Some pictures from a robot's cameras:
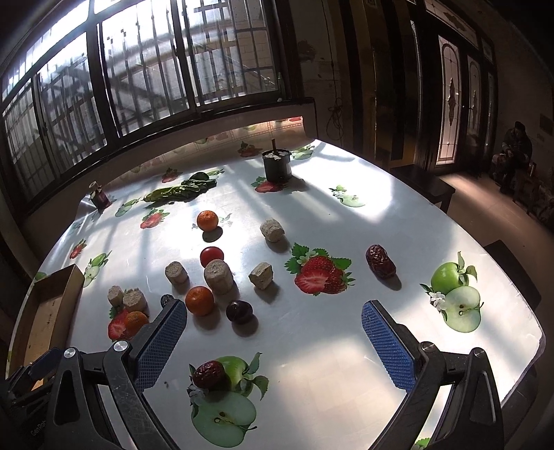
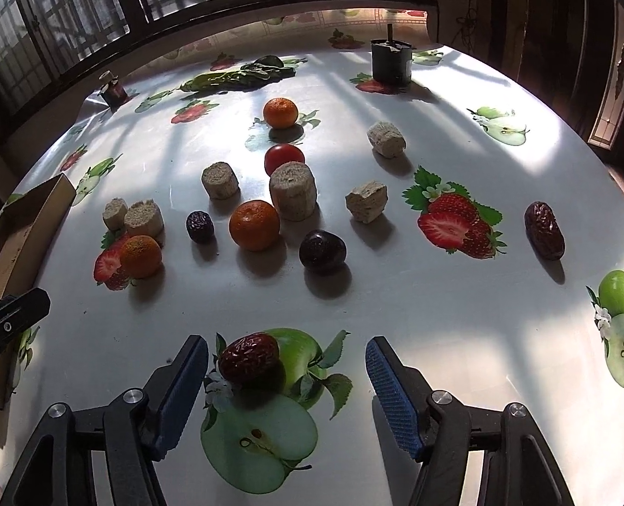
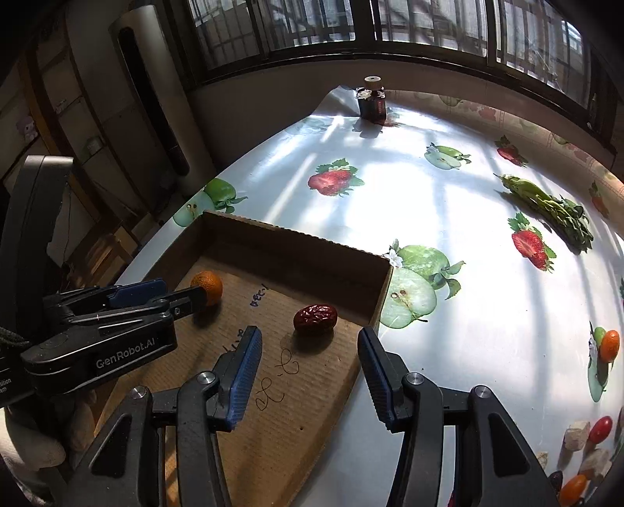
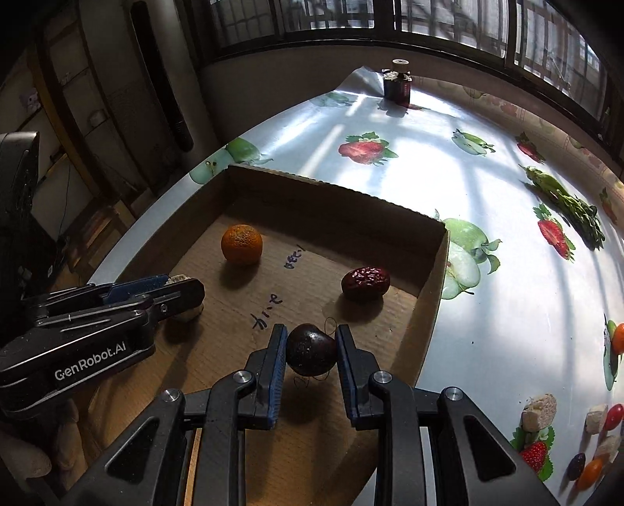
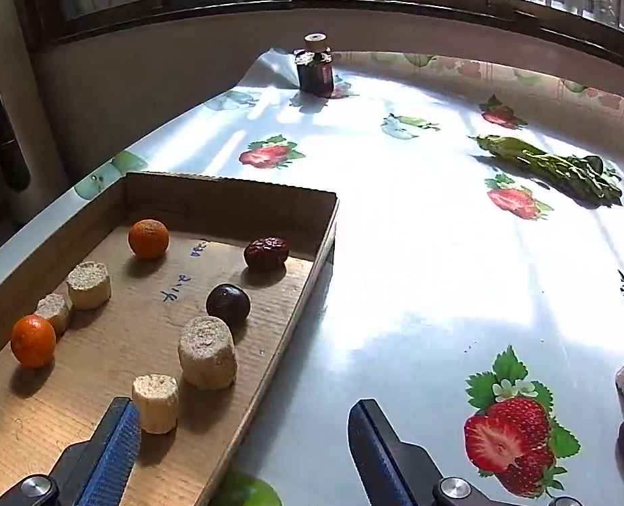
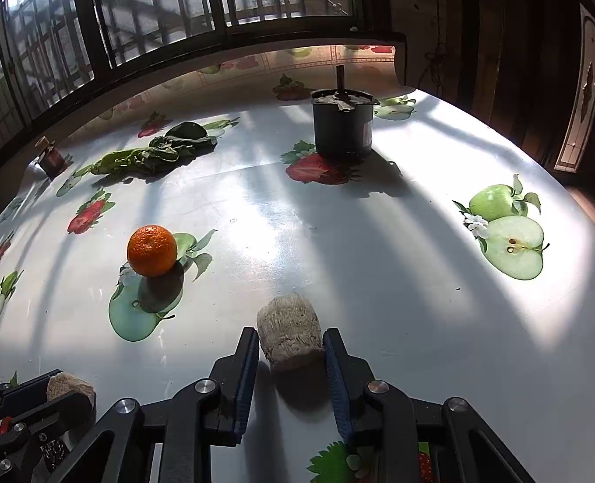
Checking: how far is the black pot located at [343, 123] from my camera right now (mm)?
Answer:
Roughly 219 mm.
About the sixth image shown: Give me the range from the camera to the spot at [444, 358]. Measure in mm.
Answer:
Roughly 110 mm.
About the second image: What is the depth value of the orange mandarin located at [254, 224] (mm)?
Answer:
Roughly 166 mm.
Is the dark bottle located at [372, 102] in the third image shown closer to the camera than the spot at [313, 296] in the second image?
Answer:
No.
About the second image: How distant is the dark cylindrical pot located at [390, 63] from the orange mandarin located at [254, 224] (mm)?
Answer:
Roughly 311 mm.
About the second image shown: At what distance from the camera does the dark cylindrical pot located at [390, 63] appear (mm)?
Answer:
Roughly 306 mm.
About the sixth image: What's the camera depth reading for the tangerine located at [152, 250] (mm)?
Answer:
Roughly 150 mm.
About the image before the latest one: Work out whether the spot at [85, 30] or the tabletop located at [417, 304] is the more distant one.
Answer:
The spot at [85, 30].
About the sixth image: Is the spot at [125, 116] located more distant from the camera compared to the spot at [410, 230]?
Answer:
Yes.
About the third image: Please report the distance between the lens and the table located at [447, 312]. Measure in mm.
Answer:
Roughly 166 mm.
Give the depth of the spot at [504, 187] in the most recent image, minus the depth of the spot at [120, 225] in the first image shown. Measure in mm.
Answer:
-241 mm.
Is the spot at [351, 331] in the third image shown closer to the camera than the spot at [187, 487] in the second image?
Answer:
No.
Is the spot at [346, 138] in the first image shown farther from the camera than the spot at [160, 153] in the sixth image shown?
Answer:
Yes.
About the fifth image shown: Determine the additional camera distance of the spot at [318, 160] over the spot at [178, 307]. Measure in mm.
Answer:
Roughly 171 mm.
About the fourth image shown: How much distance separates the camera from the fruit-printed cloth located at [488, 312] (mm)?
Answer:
Roughly 138 mm.
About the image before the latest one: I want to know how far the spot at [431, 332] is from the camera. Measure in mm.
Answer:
Roughly 246 mm.
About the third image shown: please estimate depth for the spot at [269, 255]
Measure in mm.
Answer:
Roughly 223 mm.
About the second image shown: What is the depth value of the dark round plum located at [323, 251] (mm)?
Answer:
Roughly 156 mm.
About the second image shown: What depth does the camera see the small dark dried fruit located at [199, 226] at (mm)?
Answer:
Roughly 181 mm.
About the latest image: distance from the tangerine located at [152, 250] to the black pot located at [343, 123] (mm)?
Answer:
Roughly 183 mm.
